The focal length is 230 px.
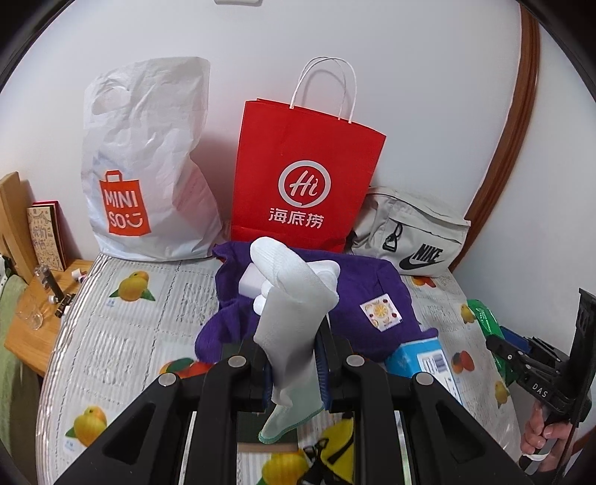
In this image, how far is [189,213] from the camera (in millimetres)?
306

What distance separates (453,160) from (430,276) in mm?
330

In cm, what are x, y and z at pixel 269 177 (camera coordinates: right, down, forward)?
(-3.9, -12.8, 34.3)

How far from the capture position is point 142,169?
0.221 m

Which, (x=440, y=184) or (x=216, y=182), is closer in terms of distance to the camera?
(x=216, y=182)

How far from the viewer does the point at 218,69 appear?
0.295m

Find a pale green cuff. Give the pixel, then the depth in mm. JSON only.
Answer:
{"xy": [298, 401], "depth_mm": 107}

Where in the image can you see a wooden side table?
[45,306]

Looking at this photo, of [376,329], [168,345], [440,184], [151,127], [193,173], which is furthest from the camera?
[440,184]

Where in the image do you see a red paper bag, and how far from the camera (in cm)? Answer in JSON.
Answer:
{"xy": [306, 175], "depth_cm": 34.5}

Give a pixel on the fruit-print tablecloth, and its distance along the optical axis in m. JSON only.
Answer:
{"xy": [123, 336], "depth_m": 0.243}

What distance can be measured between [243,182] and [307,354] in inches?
12.16

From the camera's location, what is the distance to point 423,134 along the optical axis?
424 millimetres

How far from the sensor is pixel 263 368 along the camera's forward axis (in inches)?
3.07

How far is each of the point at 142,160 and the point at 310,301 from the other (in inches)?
10.44

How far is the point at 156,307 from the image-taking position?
0.295 meters

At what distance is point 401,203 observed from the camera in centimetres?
41.8

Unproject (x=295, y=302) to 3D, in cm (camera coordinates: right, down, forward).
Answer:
(0.1, 1.9, 9.8)

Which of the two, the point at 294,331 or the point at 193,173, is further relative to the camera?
the point at 193,173

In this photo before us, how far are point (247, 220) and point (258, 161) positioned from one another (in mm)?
111

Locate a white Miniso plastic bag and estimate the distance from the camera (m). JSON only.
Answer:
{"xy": [149, 164], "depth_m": 0.223}

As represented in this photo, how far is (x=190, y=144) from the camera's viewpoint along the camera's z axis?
0.240 meters
